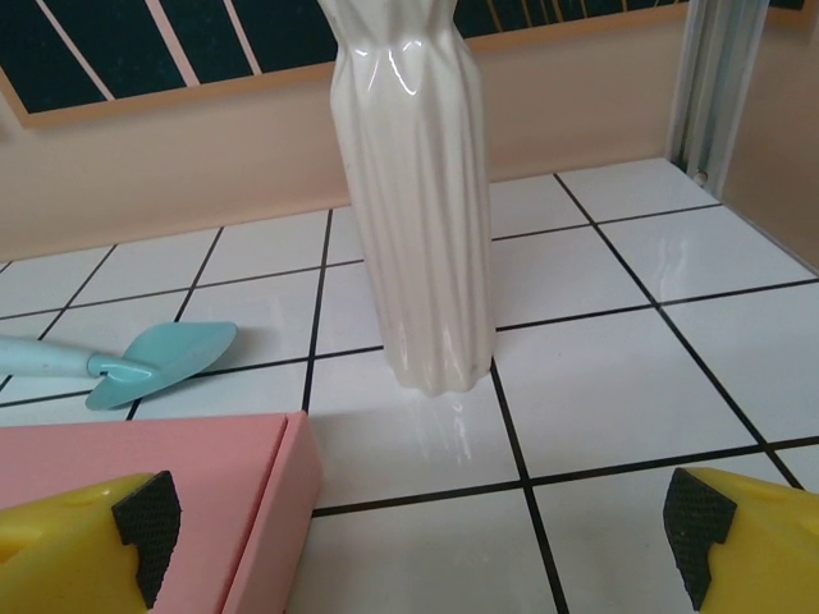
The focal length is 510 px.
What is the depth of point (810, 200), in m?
0.35
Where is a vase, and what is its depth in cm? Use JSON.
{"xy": [407, 92], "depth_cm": 16.7}
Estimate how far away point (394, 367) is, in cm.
26.1
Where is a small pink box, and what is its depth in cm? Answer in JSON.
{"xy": [246, 472], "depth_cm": 18.0}
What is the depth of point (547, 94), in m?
0.44
